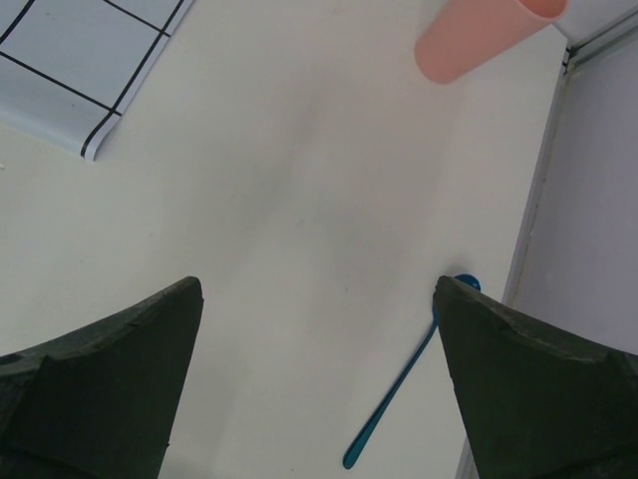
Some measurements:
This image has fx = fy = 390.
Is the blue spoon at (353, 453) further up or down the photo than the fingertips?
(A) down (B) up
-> (A) down
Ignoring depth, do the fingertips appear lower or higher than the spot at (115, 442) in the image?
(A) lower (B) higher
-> (B) higher
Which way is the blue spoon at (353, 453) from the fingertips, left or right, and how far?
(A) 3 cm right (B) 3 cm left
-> (A) 3 cm right
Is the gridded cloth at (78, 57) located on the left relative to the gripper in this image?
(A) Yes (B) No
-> (A) Yes
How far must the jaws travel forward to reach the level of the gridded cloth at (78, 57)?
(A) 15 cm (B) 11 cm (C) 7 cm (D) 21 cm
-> (D) 21 cm
